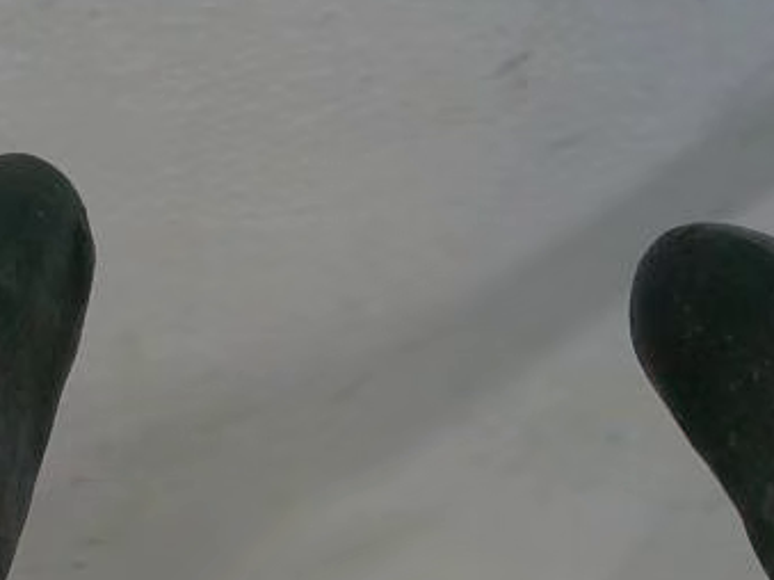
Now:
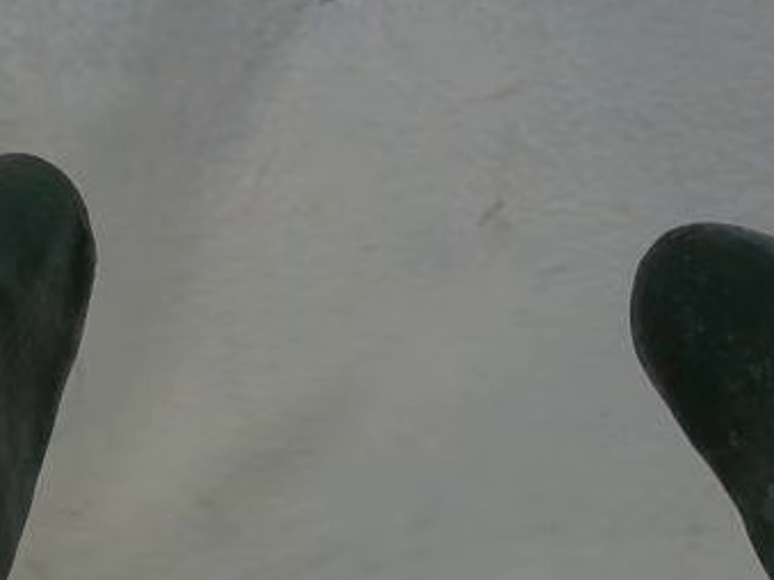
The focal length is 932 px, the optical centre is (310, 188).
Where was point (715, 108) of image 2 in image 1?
out of view
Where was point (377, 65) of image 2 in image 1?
out of view
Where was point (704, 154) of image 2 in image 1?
[750, 39]
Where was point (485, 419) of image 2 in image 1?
[443, 295]
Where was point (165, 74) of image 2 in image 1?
out of view
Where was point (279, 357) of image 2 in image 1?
[243, 188]
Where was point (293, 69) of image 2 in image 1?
out of view
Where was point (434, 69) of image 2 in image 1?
out of view
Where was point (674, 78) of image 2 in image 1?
out of view
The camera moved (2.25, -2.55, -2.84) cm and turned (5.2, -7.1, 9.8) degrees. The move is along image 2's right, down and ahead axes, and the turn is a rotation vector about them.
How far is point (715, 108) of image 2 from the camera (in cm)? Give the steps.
Match in image 1: out of view, so can't triangulate
Depth ≈ 22.0 cm
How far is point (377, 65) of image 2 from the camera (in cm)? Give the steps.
Match in image 1: out of view, so can't triangulate
Depth ≈ 21.1 cm
